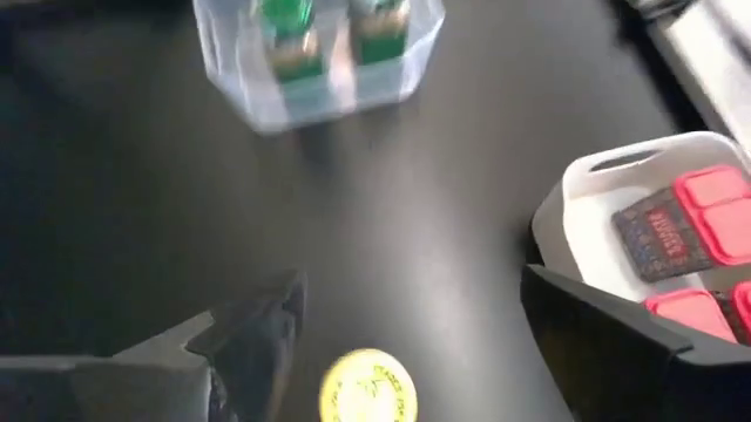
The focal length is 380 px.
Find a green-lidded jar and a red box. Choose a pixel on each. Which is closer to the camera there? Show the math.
Green-lidded jar: at (384, 27), depth: about 30.8 cm
Red box: at (689, 306), depth: about 23.7 cm
Comparison: 23.7 < 30.8
Closer: red box
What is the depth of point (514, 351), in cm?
30.6
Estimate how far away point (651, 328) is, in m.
0.067
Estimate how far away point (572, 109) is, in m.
0.400
